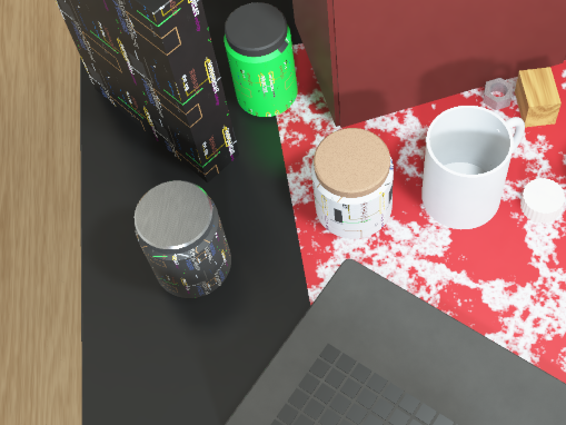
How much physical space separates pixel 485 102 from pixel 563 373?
0.339m

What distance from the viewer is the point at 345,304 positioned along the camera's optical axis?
3.125 ft

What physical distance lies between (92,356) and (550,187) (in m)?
0.530

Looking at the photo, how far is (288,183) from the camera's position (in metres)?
1.045

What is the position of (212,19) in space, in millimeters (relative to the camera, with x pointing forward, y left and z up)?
(1178, 92, 254)

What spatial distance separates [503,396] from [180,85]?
445mm

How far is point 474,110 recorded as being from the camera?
941 mm

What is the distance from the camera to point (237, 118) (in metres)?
1.097

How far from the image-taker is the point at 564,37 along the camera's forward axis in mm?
1046

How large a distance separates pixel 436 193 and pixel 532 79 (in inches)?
7.88

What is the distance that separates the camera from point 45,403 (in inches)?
70.71

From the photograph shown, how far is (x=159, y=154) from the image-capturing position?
108.2cm

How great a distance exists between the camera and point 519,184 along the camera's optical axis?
3.336 feet

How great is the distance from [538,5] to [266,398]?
517 millimetres

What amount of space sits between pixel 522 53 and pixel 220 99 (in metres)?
0.366

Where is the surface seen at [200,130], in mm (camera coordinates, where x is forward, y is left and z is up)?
(974, 89, 89)

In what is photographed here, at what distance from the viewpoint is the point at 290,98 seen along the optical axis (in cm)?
107.9

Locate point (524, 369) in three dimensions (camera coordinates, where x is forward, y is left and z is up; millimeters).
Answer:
(901, -242, -158)
